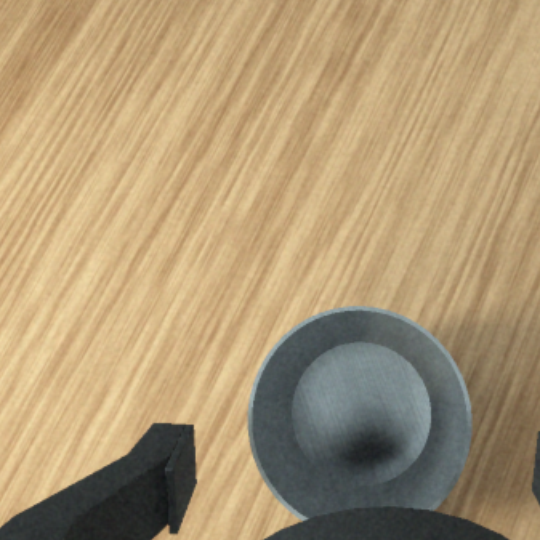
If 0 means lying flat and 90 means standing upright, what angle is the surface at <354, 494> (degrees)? 82
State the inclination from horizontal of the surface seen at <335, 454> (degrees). 0
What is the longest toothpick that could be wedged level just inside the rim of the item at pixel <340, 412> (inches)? 3.3
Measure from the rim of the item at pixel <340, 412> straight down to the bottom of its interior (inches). 3.2
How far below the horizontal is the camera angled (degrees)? 74
